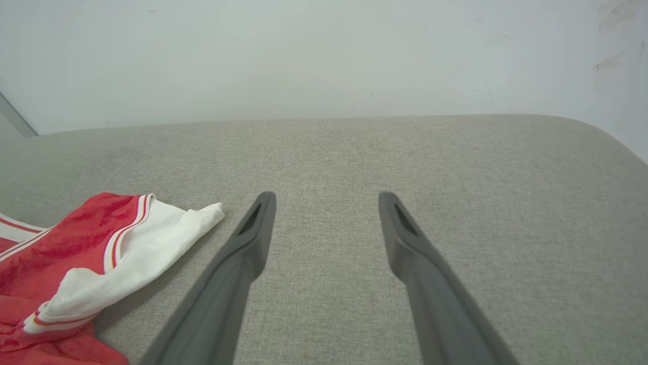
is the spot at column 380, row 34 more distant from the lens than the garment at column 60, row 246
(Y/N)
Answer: Y
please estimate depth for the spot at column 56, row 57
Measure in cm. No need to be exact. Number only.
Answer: 56
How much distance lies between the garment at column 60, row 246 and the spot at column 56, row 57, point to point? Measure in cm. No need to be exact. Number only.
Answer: 59
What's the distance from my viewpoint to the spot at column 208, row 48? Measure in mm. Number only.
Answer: 518
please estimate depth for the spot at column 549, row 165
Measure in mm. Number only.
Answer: 291
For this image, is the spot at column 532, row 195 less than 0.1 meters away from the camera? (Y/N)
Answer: N
